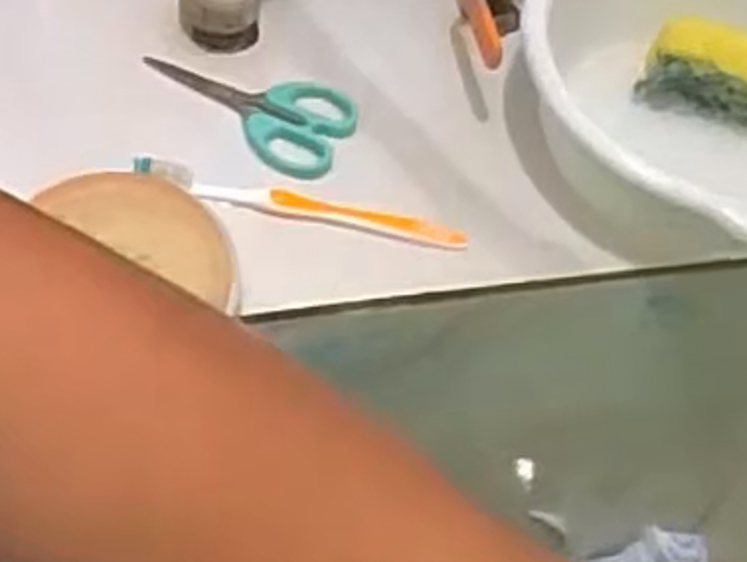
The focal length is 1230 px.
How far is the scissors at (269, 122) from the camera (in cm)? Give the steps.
Edge pixels: (149, 66), (348, 98)
Actual span across the view ≈ 11.3 cm
Span in the image = √((348 − 149)² + (98 − 66)²) = 202 px
Distance = focal length × actual span ÷ span in the image = 1230 × 11.3 ÷ 202 = 68.8 cm
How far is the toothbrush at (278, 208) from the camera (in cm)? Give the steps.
Edge pixels: (132, 167), (467, 244)
Actual span across the view ≈ 17.9 cm
Span in the image = √((467 − 132)² + (244 − 167)²) = 344 px
Distance = focal length × actual span ÷ span in the image = 1230 × 17.9 ÷ 344 = 64.0 cm
